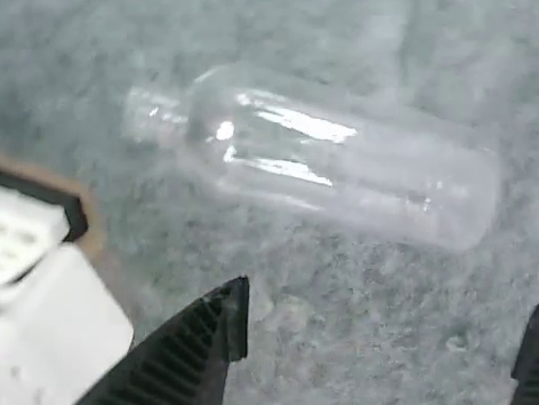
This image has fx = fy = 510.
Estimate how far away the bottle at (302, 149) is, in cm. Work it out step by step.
Real span ~ 14.2 cm
Endpoints: (127, 100), (496, 203)
Span in the image = sqrt((496 - 127)**2 + (203 - 100)**2) = 383 px
Distance = focal length * real span / span in the image = 510 * 14.2 / 383 = 18.9 cm
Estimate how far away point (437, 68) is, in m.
0.18
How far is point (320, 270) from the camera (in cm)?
20.5
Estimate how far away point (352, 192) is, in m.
0.19
